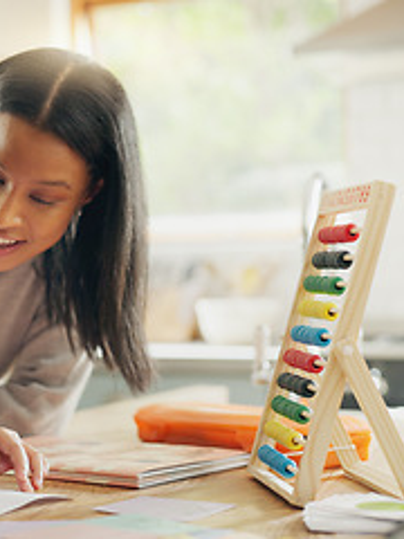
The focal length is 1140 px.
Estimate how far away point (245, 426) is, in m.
1.68
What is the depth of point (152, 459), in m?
1.47
